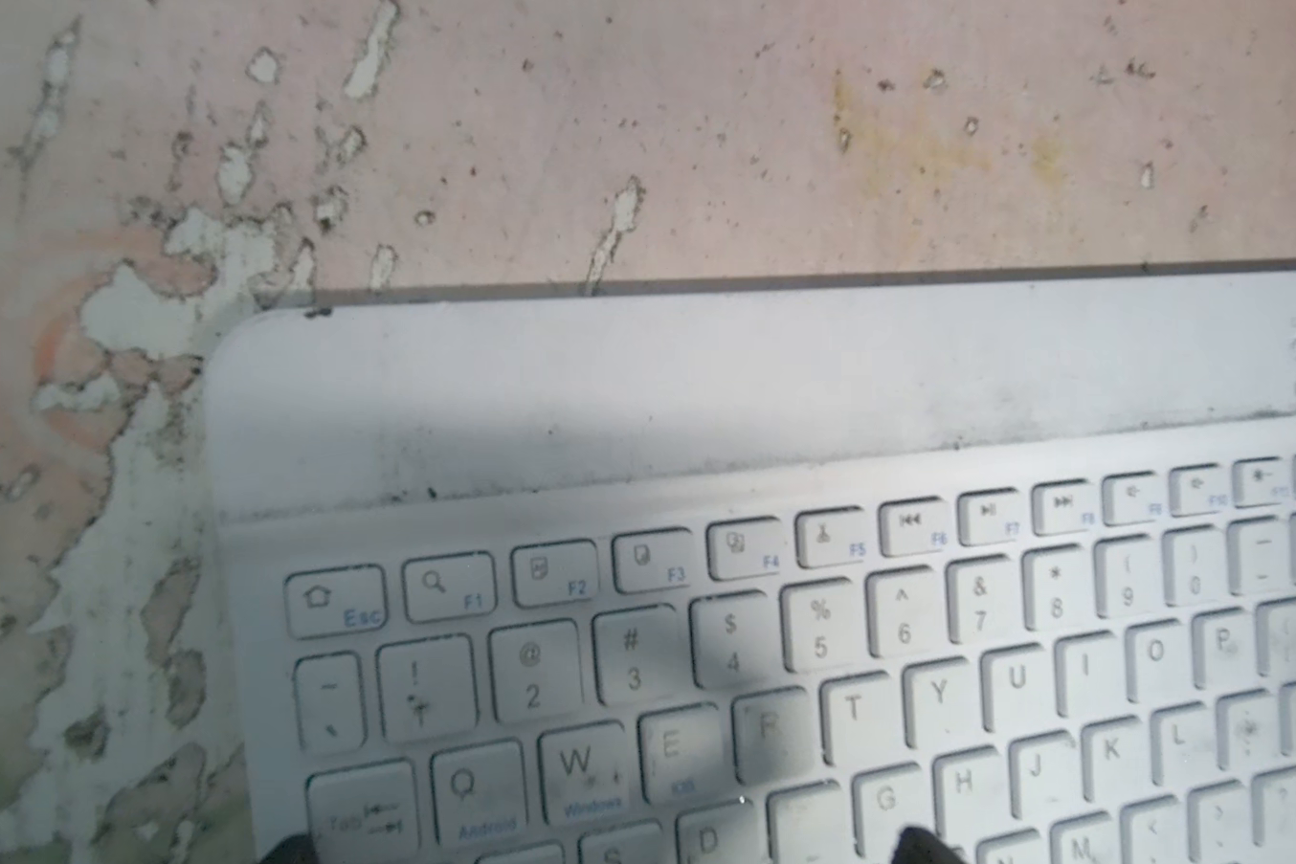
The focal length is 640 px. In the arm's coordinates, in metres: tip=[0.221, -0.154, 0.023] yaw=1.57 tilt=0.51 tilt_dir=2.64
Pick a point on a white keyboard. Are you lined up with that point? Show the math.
White keyboard: at (611, 711)
Spot straight below the gripper: (610, 812)
Gap right in the image ≈ 0.001 m
Gap up in the image ≈ 0.014 m
Image right, in the arm's axes = (cos(yaw), sin(yaw)) = (cos(1.57), sin(1.57)) = (0.001, 1.000)
Image up, in the arm's axes = (-sin(yaw), cos(yaw)) = (-1.000, 0.001)
Move = gap right × image right + gap up × image up = 0.001 × (0.001, 1.000) + 0.014 × (-1.000, 0.001) = (-0.014, 0.001) m
New position = tip + move = (0.221, -0.154) + (-0.014, 0.001) = (0.207, -0.153) m
Length of the move = √((-0.014)² + 0.001²) = 0.014 m
Lined up (within 0.02 m)? 0.014 < 0.02, so yes
